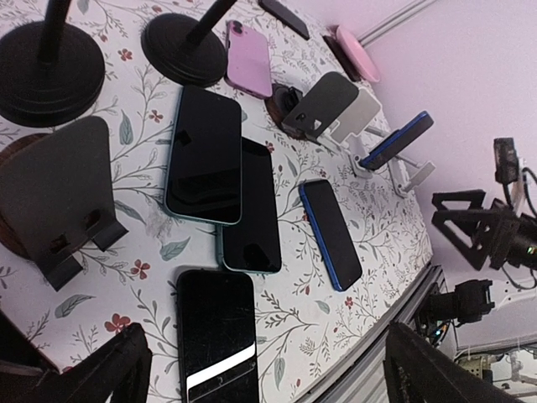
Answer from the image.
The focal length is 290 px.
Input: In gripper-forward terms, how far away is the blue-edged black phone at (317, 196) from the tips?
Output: 27.0 centimeters
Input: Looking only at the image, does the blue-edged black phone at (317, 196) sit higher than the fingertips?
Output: yes
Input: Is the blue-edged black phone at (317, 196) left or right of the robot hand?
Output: right
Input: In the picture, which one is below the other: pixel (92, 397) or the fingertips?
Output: pixel (92, 397)
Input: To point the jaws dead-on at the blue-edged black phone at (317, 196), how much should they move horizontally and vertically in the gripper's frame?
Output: 6.6 centimeters right / 7.0 centimeters down
